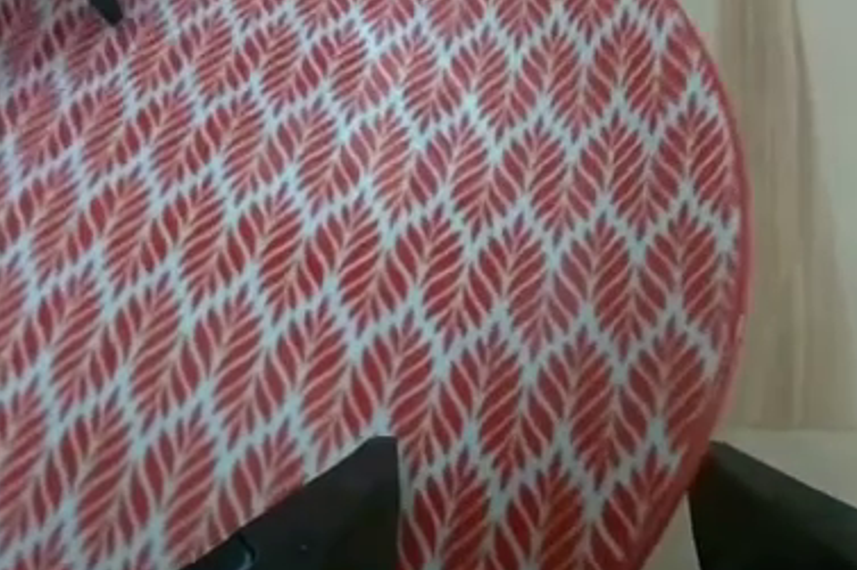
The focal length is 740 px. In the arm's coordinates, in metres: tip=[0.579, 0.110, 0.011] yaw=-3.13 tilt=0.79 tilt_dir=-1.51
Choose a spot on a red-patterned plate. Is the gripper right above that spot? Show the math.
Red-patterned plate: pixel (319, 214)
Spot straight below the gripper: (571, 484)
Offset right in the picture ≈ -0.044 m
Offset up in the picture ≈ 0.051 m
Picture right, in the arm's axes = (cos(yaw), sin(yaw)) = (cos(-3.13), sin(-3.13)) = (-1.000, -0.012)
Picture up, in the arm's axes = (-sin(yaw), cos(yaw)) = (0.012, -1.000)
Move = offset right × picture right + offset up × picture up = -0.044 × (-1.000, -0.012) + 0.051 × (0.012, -1.000) = (0.045, -0.050) m
New position = tip + move = (0.579, 0.110) + (0.045, -0.050) = (0.624, 0.060) m
Distance to move = √(0.045² + (-0.050)²) = 0.067 m
Lined up (within 0.02 m)? 0.067 ≥ 0.02, so no
